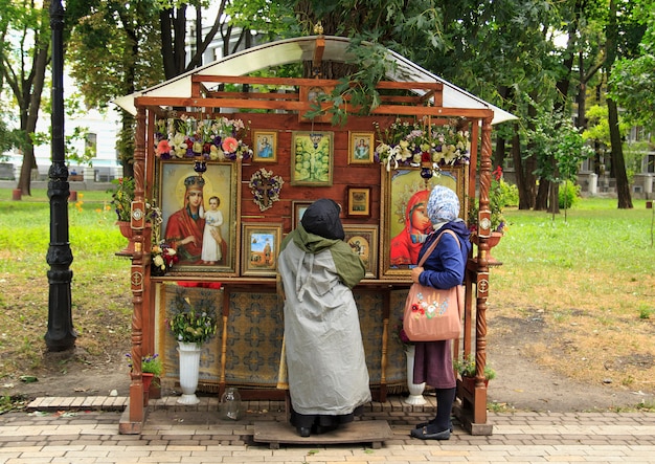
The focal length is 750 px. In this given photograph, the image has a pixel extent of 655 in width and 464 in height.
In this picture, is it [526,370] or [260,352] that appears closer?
[260,352]

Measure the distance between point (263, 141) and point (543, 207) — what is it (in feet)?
99.7

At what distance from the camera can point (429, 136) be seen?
6.95 metres

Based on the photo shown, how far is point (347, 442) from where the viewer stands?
595 cm

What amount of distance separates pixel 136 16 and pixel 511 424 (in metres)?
15.3

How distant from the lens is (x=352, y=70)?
8.45 m

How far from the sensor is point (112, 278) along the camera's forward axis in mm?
13617

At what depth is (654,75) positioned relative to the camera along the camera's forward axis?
14812mm

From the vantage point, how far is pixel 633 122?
56.7 ft

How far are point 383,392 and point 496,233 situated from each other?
1831mm

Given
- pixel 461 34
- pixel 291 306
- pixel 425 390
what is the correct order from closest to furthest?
pixel 291 306 < pixel 425 390 < pixel 461 34

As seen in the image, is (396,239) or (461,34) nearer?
(396,239)

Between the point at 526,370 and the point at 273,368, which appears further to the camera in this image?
the point at 526,370

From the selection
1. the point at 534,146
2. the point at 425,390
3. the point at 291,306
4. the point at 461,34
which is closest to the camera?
the point at 291,306

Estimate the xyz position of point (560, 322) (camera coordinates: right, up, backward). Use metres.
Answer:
(3.39, -1.31, -10.90)

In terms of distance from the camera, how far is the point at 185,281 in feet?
22.7

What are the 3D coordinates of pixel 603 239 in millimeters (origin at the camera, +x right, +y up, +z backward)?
(7879, -209, -21391)

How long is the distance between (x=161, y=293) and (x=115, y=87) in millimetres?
17767

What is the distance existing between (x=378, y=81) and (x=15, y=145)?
87.8ft

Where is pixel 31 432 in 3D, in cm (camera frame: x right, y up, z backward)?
(-241, -163, -611)

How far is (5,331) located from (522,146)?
109 feet

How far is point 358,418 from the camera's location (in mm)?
6484

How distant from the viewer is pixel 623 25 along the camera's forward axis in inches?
1299
